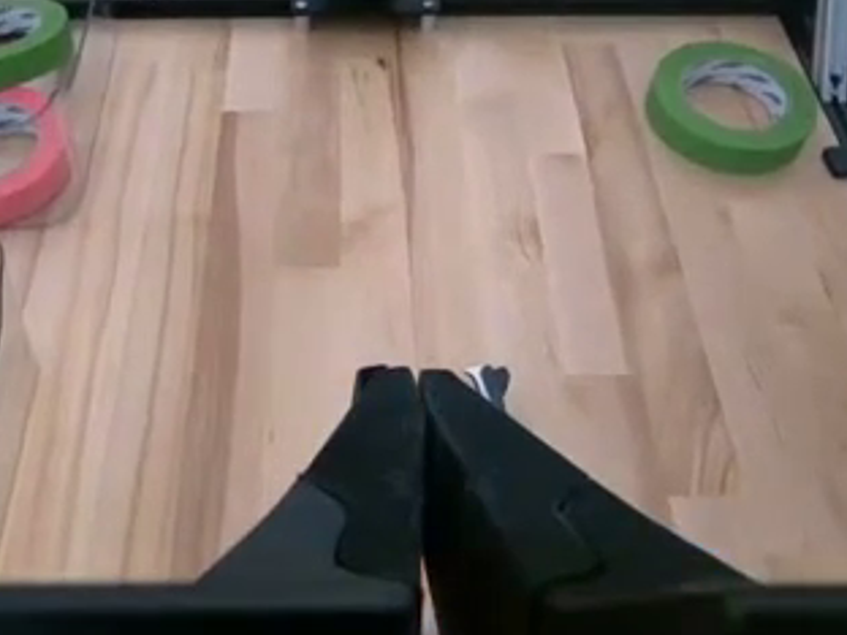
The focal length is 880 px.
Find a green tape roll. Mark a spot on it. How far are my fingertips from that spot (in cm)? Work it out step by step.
Where the fingertips would meet: pixel (422, 417), depth: about 11.0 cm
Green tape roll: pixel (709, 63), depth: about 69.4 cm
Forward = object depth - fingertip depth = 69.4 - 11.0 = 58.4 cm
Right of the fingertips: about 28.2 cm
Down from the fingertips: about -17.7 cm
Distance = sqrt(forward^2 + right^2 + down^2) = sqrt(58.4^2 + 28.2^2 + (-17.7)^2) = 67.2 cm
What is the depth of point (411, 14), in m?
0.758
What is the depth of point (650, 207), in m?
0.630
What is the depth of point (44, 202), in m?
0.627
